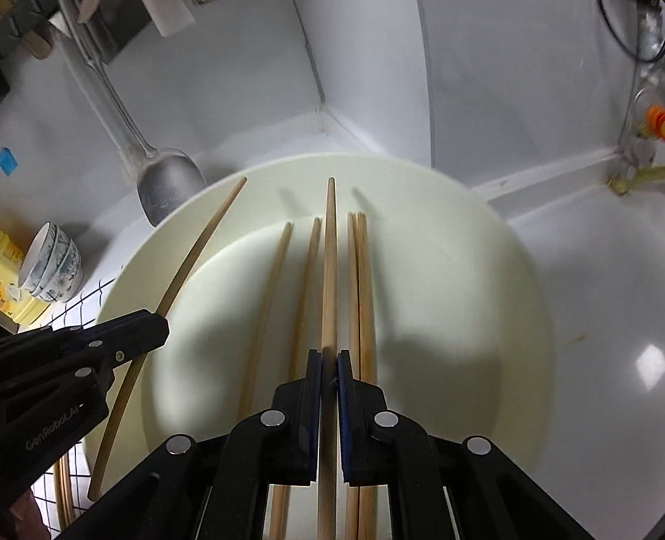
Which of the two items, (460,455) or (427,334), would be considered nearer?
(460,455)

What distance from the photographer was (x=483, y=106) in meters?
0.160

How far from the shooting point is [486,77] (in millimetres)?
143

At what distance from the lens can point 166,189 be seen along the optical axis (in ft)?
0.991

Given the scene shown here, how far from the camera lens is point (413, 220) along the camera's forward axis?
0.687ft

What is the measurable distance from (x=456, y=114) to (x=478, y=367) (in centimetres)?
15.8

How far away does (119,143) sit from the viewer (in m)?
0.300

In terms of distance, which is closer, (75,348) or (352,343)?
(75,348)

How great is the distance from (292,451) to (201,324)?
0.587 feet

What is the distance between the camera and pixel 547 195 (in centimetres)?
22.9

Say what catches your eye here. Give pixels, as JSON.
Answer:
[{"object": "stacked bowls", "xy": [57, 263]}]

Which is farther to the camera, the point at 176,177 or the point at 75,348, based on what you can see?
the point at 176,177

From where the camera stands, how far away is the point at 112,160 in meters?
0.318

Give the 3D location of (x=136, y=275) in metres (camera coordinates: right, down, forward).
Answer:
(-0.158, 0.002, 0.203)

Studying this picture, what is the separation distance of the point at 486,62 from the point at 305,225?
0.191 meters

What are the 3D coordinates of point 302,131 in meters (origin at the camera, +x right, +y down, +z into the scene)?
(-0.041, -0.199, 0.392)

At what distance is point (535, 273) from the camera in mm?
119

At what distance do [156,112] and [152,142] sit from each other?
4.4 centimetres
